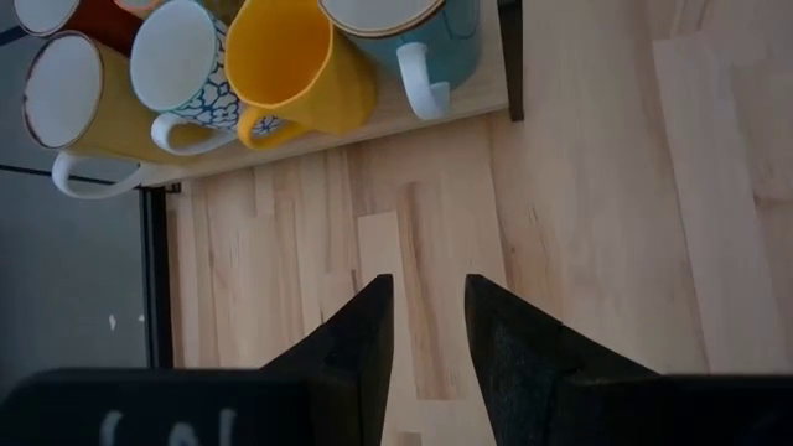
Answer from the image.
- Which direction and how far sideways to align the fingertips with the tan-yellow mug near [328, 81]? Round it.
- 2in to the left
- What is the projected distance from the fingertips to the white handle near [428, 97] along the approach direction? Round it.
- 6in
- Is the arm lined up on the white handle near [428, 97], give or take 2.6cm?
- no
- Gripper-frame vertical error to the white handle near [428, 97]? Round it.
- 2in up
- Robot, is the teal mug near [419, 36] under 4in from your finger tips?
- no
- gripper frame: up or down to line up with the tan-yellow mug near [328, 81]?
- up
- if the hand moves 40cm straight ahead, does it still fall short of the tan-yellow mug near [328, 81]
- no
